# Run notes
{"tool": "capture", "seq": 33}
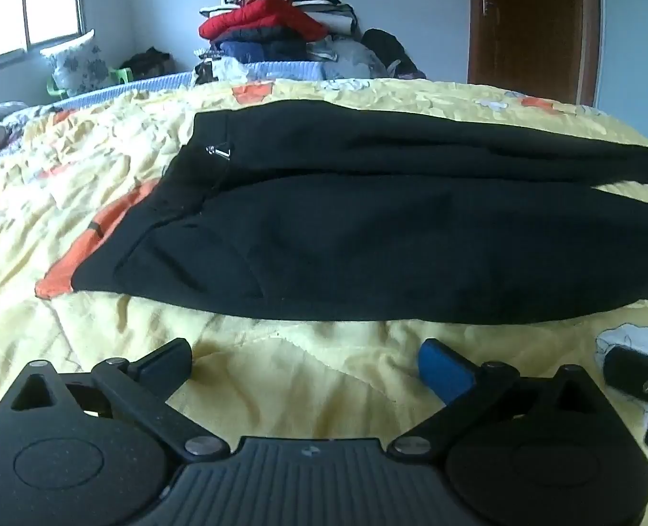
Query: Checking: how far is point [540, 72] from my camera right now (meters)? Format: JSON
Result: {"result_m": 1.831}
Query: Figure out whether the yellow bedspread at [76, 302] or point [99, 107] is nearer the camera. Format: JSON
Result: {"result": "yellow bedspread at [76, 302]"}
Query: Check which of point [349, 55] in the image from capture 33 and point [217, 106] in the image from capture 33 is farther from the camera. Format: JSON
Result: {"result": "point [349, 55] in the image from capture 33"}
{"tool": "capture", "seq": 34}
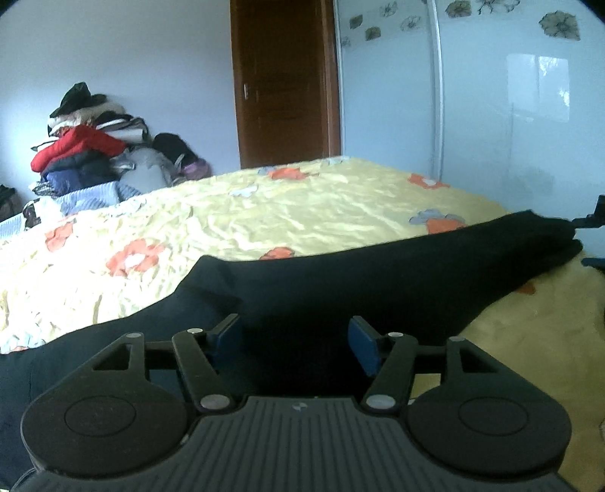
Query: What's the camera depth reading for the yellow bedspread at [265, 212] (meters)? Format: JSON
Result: {"result_m": 0.453}
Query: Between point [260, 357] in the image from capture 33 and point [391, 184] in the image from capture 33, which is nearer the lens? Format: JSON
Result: {"result": "point [260, 357] in the image from capture 33"}
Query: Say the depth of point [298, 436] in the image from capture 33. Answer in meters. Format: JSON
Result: {"result_m": 0.116}
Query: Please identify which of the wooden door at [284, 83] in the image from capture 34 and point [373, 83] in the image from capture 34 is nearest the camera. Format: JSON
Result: {"result": "point [373, 83] in the image from capture 34"}
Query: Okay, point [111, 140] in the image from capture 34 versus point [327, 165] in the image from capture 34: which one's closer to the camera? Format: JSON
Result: {"result": "point [327, 165] in the image from capture 34"}
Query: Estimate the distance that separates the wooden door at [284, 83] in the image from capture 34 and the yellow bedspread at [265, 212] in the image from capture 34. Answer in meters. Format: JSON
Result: {"result_m": 2.222}
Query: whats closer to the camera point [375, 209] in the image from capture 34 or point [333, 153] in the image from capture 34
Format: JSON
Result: {"result": "point [375, 209] in the image from capture 34"}
